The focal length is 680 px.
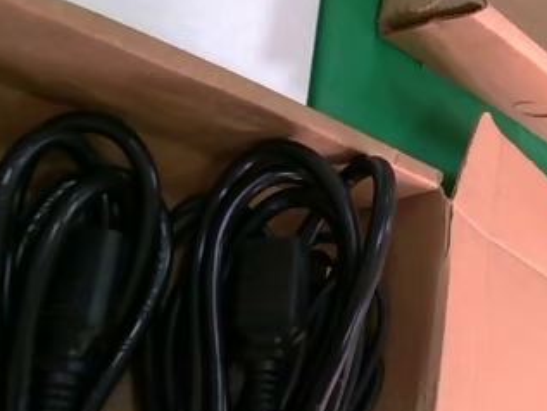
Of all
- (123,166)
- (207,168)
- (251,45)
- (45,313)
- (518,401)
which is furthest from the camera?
(518,401)

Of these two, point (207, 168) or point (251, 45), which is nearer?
point (207, 168)

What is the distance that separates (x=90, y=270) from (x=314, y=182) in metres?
0.070

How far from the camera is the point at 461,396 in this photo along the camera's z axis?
9.33 inches

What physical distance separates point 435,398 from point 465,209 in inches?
2.76

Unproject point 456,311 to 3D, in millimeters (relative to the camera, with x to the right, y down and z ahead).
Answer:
(65, 38, 234)

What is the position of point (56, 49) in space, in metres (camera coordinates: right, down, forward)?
(-0.055, -0.039, 0.181)

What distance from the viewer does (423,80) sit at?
0.302m

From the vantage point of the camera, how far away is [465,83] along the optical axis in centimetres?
30.3

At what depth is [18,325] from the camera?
0.600 feet

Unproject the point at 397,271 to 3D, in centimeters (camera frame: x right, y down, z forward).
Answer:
(4.5, 2.4, 23.9)

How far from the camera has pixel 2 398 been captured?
0.589 feet

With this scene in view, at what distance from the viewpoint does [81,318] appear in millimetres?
190

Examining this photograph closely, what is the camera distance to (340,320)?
197 mm

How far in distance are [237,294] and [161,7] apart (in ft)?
0.354

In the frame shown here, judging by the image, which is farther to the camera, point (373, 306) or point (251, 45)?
point (251, 45)

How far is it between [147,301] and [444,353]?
100mm

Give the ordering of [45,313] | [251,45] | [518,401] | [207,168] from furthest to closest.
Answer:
[518,401] → [251,45] → [207,168] → [45,313]

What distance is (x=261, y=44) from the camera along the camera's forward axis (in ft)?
0.861

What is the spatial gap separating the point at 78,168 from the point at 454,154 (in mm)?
173

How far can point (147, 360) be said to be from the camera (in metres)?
0.207

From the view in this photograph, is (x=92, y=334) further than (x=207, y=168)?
No
